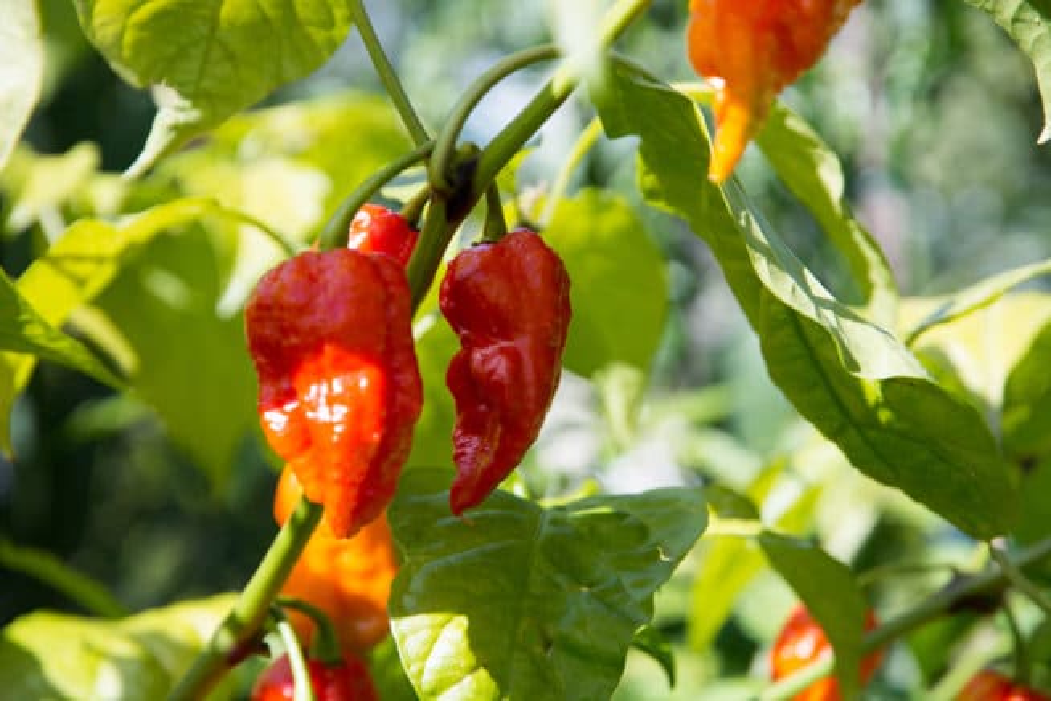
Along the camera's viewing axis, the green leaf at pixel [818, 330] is 471 millimeters out.
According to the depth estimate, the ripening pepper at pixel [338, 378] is 457 millimeters from the camera.
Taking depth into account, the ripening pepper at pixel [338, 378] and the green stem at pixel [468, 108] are 59 millimeters apart.
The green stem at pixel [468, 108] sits 452 millimeters from the camera.
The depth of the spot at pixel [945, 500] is 495 millimeters.
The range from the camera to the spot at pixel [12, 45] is 478 millimeters.
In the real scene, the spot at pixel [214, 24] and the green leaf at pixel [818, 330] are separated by 140 millimeters, point to point.
